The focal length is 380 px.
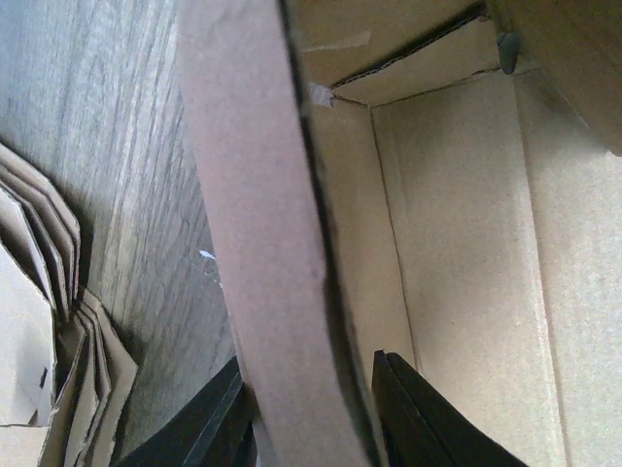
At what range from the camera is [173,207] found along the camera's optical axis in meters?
0.208

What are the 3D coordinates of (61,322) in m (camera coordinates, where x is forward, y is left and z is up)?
(0.243, 0.163, -0.055)

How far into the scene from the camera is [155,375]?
241mm

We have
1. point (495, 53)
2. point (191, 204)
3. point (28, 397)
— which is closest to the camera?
point (495, 53)

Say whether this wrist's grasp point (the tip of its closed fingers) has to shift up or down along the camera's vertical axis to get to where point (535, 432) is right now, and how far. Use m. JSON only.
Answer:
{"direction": "down", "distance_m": 0.035}

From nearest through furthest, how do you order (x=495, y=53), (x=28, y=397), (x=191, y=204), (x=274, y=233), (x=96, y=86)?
(x=274, y=233), (x=495, y=53), (x=191, y=204), (x=96, y=86), (x=28, y=397)

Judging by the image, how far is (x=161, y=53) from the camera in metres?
0.193

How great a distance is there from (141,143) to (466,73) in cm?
17.2

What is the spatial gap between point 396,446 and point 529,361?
0.257 ft

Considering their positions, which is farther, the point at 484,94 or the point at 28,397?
the point at 28,397

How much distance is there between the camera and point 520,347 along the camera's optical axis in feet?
0.429

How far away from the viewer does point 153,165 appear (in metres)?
0.210

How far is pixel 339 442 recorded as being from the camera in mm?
59

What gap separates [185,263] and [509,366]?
0.164 meters

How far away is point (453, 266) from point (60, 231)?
224 mm

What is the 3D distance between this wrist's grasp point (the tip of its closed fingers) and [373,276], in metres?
0.053

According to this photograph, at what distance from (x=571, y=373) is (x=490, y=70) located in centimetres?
10.3

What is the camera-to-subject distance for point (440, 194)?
0.440 feet

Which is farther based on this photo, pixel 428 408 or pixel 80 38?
pixel 80 38

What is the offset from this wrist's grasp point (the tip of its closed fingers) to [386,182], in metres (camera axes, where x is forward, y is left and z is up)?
(0.048, -0.026, 0.055)

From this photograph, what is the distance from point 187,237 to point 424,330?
0.432ft

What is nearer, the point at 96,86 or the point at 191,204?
the point at 191,204

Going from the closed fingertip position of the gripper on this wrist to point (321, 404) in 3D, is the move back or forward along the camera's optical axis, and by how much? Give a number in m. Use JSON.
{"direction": "back", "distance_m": 0.037}

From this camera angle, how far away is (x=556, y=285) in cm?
12.3

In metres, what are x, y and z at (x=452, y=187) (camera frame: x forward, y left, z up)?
(0.132, -0.048, 0.017)

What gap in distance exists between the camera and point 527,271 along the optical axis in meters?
0.126

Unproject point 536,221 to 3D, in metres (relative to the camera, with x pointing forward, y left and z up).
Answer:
(0.121, -0.071, 0.005)
